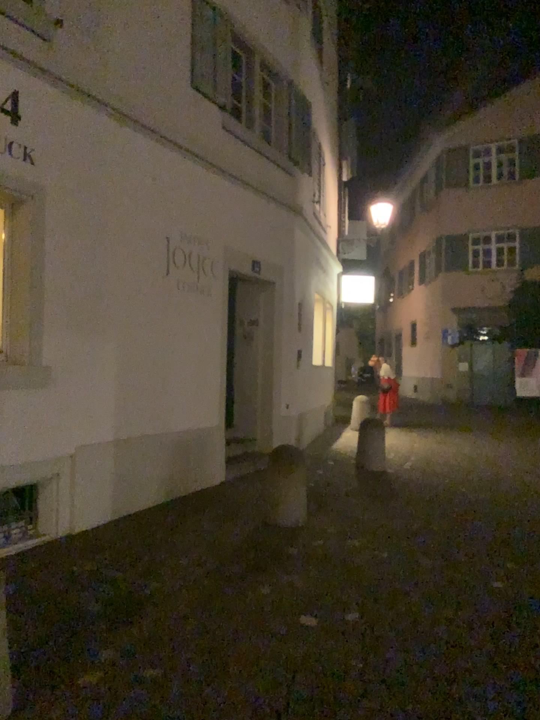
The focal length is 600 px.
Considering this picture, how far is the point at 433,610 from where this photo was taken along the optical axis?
3.61 m

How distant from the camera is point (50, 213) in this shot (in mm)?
4547

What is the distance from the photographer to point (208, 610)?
3.44 m

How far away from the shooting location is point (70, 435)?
15.4 feet

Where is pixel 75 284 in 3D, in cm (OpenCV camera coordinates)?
(-154, -54, 475)

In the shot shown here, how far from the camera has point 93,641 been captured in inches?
120

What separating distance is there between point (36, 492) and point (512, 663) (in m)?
3.39

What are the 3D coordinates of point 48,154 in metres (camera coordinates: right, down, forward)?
(-1.66, -1.48, 4.47)

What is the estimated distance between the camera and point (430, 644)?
10.5 feet

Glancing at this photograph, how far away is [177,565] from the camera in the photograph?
414 cm

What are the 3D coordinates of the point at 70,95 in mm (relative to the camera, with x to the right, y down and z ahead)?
(-1543, -1993, 4629)

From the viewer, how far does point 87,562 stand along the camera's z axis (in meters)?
4.15

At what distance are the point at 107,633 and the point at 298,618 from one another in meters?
1.05

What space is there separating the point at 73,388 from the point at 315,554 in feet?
7.45

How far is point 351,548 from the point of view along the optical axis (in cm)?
461
